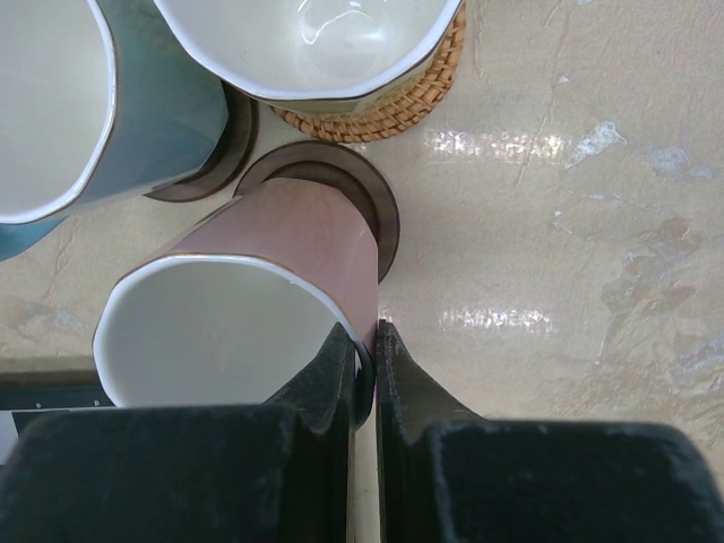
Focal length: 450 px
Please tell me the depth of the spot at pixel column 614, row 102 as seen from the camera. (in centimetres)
21.5 centimetres
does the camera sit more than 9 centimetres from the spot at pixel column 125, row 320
yep
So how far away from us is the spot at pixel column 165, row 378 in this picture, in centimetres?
14.9 centimetres
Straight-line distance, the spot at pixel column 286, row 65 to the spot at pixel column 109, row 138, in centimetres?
12.4 centimetres
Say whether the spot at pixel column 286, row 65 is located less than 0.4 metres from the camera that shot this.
yep
